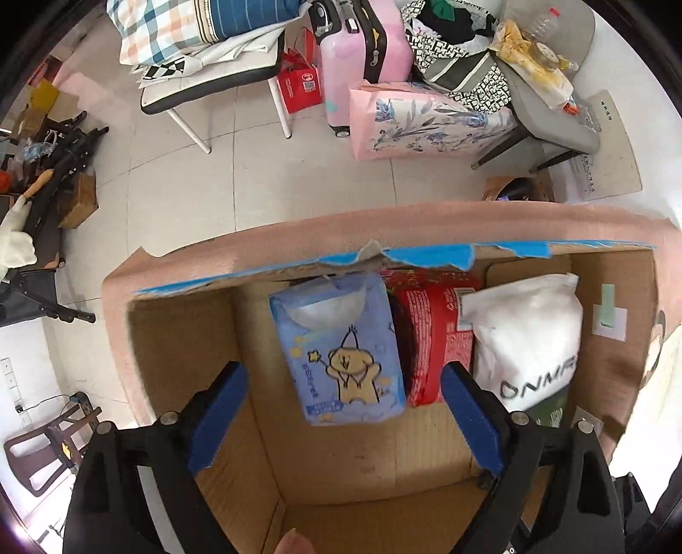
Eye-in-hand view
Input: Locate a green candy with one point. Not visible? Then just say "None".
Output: None
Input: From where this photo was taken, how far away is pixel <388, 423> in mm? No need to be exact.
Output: approximately 204mm
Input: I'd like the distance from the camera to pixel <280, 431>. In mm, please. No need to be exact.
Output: approximately 202mm
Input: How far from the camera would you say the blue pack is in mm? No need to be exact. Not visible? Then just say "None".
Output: approximately 155mm
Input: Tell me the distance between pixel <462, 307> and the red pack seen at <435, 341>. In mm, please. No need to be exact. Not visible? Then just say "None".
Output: approximately 30mm
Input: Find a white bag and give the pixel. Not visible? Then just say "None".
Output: <529, 341>
